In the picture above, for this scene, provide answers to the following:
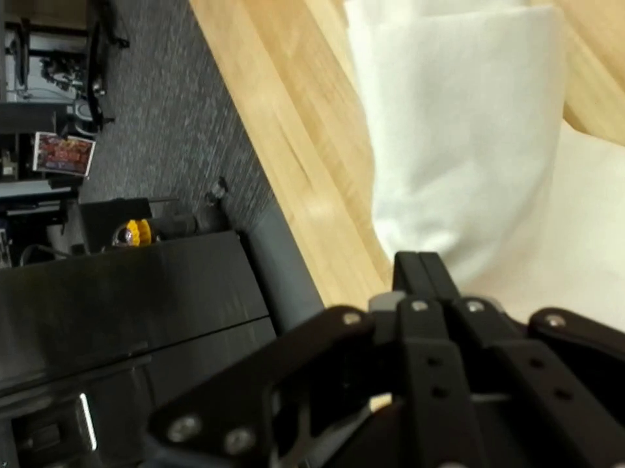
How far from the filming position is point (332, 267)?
490 millimetres

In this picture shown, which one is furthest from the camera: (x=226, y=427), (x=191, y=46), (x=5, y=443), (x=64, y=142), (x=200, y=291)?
(x=64, y=142)

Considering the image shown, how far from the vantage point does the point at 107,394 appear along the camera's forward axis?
6.069 feet

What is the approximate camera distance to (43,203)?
5195 millimetres

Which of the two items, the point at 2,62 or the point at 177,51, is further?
the point at 2,62

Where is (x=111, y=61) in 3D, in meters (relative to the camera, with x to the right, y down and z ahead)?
(-1.654, -1.429, 4.034)

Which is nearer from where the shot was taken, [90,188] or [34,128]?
[34,128]

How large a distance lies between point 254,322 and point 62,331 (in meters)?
0.813

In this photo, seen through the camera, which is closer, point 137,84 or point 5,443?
point 5,443

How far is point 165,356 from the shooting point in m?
2.029

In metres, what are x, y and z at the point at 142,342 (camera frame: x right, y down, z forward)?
(-0.696, 0.450, 2.004)

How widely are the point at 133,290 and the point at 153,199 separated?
1273 mm

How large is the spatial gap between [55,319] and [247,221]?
999mm

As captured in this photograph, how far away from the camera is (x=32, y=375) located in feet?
5.730

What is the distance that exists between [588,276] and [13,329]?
6.526 ft

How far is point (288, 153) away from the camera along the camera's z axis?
52.9 centimetres

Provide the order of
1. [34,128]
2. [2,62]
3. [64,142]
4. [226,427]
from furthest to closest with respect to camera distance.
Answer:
[64,142]
[34,128]
[2,62]
[226,427]

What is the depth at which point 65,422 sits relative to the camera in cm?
174.6

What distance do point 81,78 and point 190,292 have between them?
2.999 m

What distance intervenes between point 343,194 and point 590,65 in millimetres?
240

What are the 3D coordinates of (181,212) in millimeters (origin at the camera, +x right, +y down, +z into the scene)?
(-846, -141, 3137)

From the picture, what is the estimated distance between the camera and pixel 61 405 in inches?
69.56

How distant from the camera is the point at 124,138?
408.1 centimetres
